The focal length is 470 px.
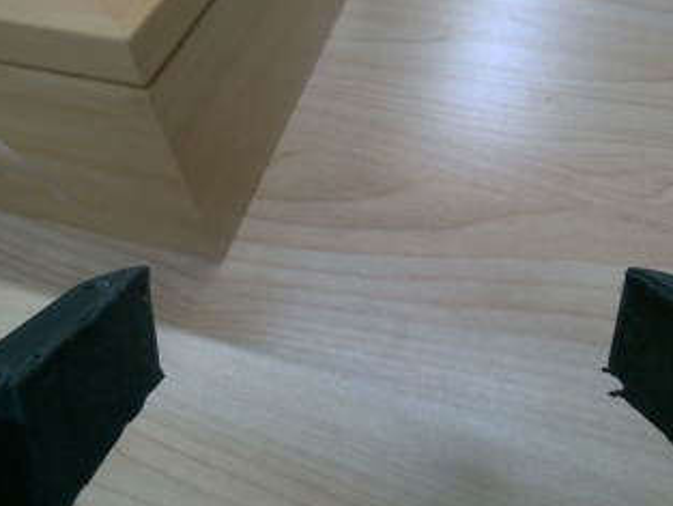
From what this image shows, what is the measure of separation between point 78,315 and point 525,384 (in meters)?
0.128

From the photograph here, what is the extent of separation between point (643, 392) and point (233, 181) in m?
0.132

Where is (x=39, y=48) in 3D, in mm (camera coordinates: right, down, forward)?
(-66, -45, 103)

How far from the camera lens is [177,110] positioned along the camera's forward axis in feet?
0.392

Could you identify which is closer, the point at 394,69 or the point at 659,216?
the point at 659,216

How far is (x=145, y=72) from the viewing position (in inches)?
4.07

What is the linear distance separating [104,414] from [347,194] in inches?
5.09

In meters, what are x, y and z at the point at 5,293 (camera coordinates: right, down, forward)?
(-0.116, 0.014, 0.164)

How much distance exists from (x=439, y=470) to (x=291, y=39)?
166 millimetres

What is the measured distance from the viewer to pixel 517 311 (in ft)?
0.518

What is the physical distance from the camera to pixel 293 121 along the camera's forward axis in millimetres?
206

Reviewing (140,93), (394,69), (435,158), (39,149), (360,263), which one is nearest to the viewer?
(140,93)

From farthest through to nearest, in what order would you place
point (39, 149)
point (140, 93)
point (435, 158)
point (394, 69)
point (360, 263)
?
point (394, 69) > point (435, 158) > point (360, 263) > point (39, 149) > point (140, 93)

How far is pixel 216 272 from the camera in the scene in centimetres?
16.7

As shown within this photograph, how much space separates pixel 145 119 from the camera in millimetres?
113

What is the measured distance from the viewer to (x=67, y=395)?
0.207 ft

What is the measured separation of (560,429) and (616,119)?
0.142m

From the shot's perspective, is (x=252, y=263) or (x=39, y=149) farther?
(x=252, y=263)

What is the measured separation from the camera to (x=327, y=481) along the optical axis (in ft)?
0.431

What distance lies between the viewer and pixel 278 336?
154mm

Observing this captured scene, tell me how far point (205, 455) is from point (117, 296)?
8.0 cm

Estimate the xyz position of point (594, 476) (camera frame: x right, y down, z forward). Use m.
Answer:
(0.074, 0.064, 0.131)

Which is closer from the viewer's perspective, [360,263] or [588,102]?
[360,263]
